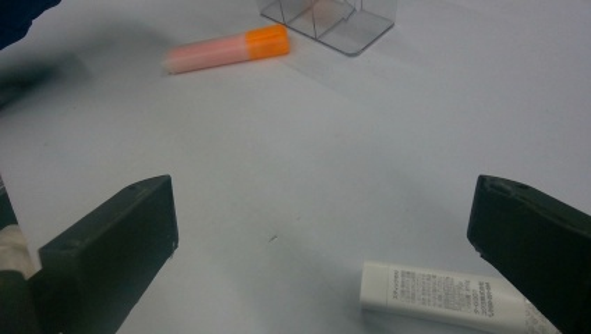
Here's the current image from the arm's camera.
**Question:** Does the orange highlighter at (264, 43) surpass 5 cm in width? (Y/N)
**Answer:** N

